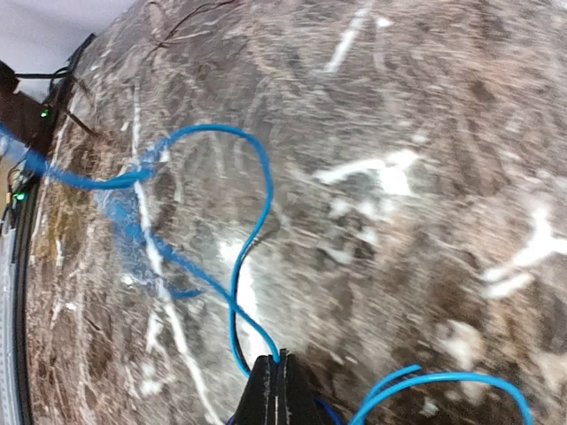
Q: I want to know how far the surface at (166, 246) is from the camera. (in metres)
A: I'd say 0.143 metres.
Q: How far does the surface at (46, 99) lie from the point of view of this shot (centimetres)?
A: Roughly 36.9 centimetres from the viewpoint.
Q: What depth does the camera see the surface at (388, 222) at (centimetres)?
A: Approximately 9.8 centimetres.
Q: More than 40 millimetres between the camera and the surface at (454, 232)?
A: yes
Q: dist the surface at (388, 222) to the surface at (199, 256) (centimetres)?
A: Around 8.1 centimetres, point to point.
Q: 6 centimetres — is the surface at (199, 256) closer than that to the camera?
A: no
